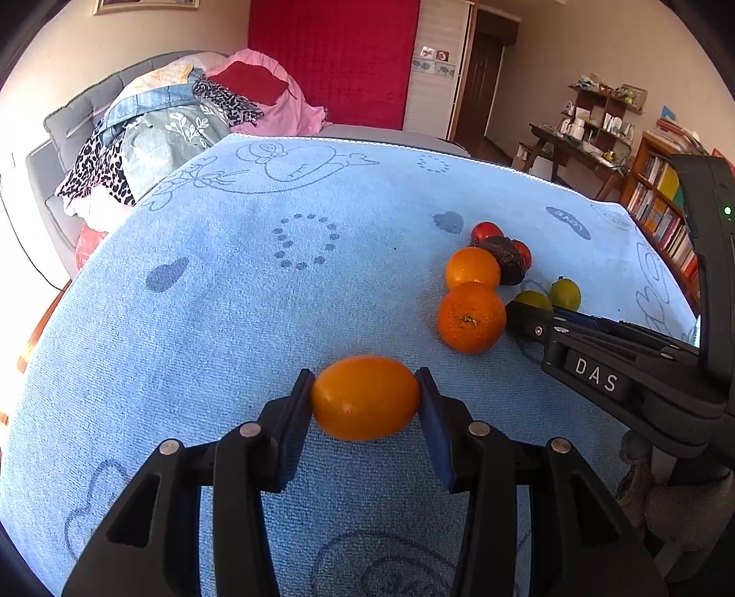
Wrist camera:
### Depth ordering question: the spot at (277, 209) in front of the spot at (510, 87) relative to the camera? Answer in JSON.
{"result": true}

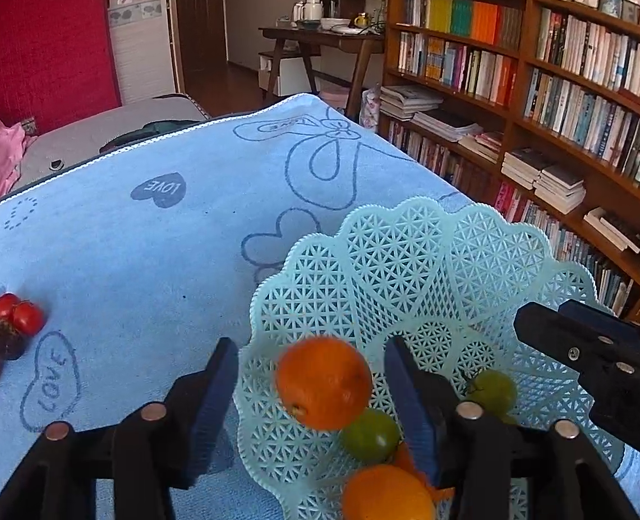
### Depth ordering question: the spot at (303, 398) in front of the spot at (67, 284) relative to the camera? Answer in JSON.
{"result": true}

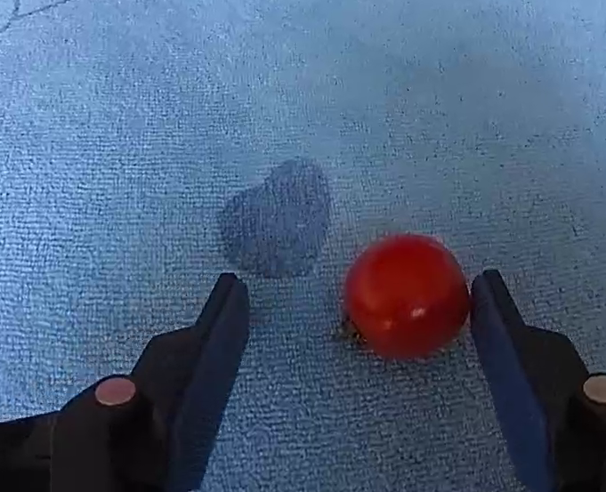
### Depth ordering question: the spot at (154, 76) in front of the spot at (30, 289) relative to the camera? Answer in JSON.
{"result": false}

